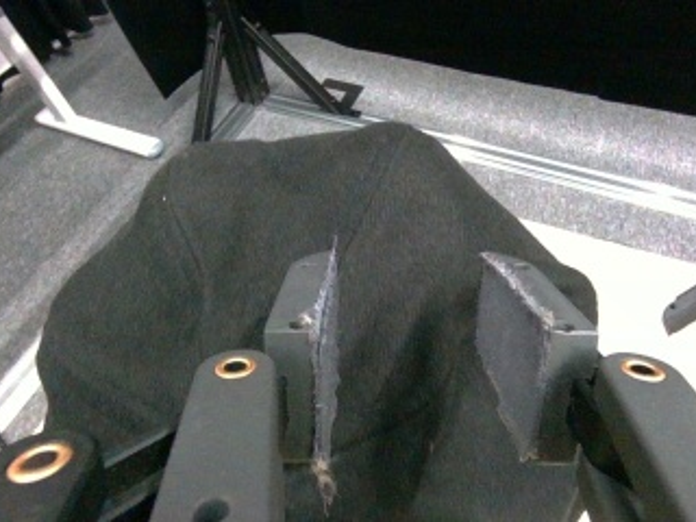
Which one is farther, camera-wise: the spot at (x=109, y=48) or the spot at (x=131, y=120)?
The spot at (x=109, y=48).
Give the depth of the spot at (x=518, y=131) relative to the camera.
1.29 m.
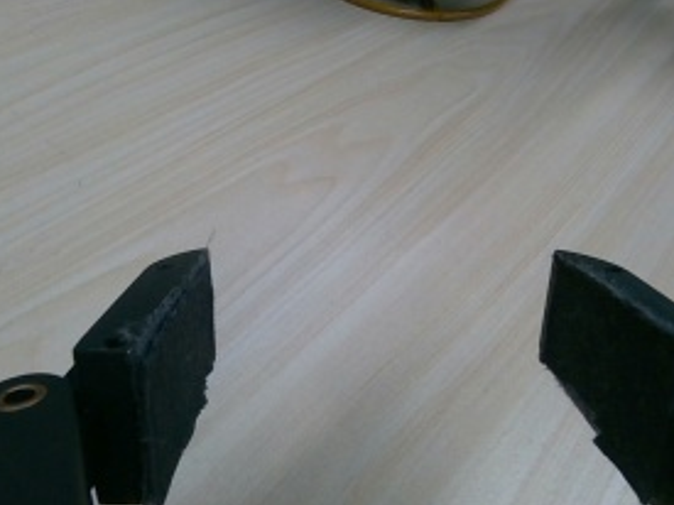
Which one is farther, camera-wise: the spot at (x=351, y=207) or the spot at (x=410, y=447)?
The spot at (x=351, y=207).
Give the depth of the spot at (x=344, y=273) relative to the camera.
0.21 m.
